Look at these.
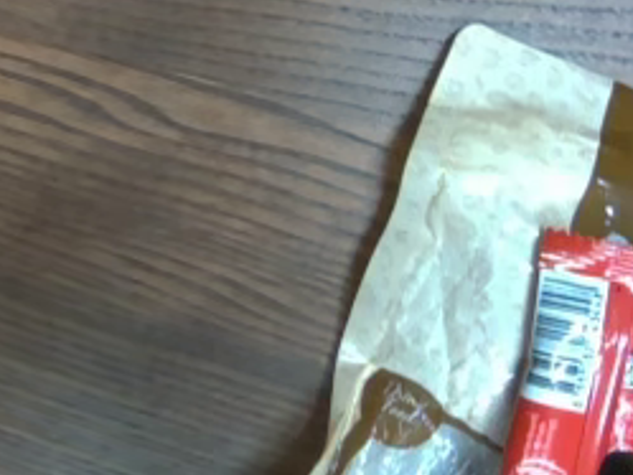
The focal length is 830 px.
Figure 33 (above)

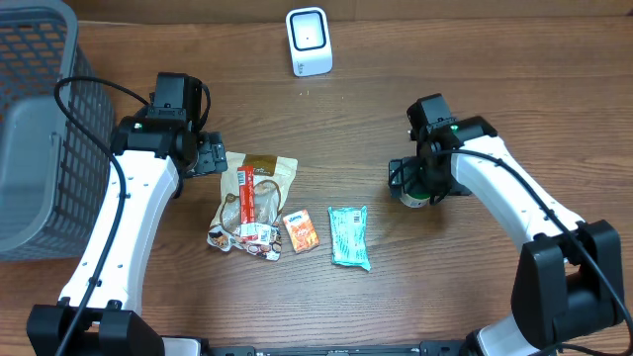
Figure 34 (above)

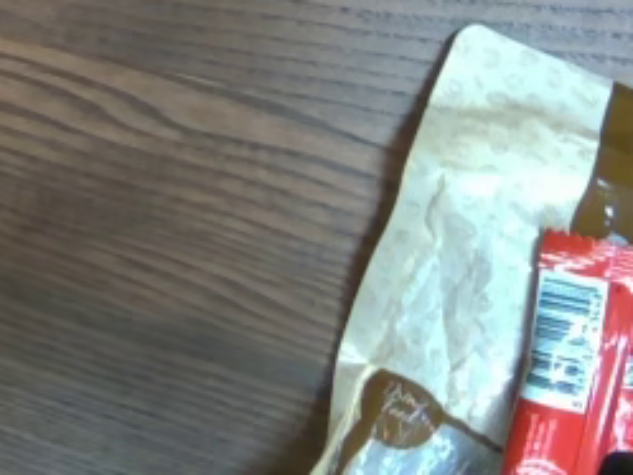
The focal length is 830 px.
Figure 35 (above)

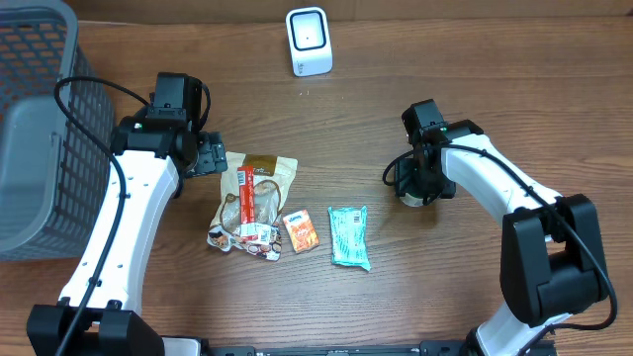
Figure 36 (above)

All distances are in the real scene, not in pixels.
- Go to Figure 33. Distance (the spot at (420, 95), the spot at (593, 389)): 90mm
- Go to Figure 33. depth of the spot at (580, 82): 247mm
